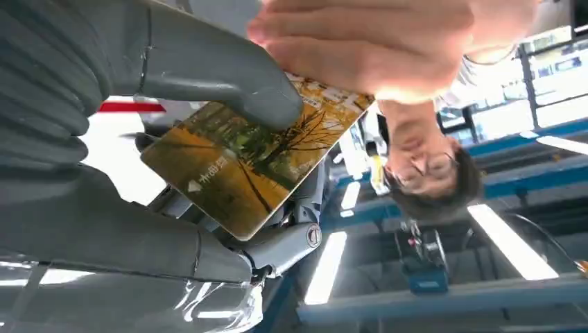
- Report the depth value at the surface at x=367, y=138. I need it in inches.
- Looks like 69.5 in.
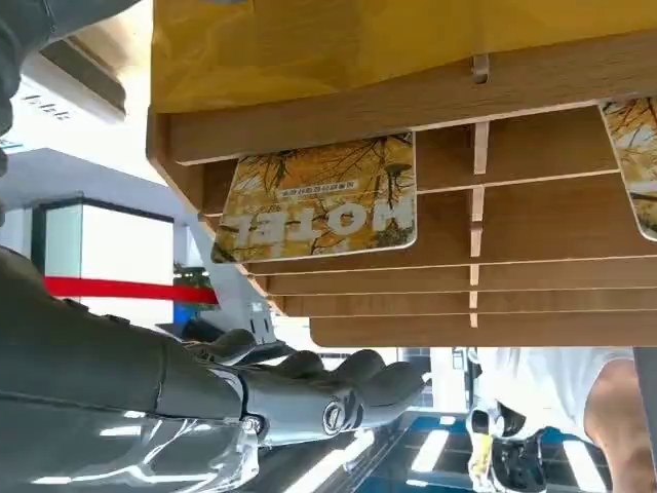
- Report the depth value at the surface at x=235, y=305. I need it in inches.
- Looks like 56.1 in.
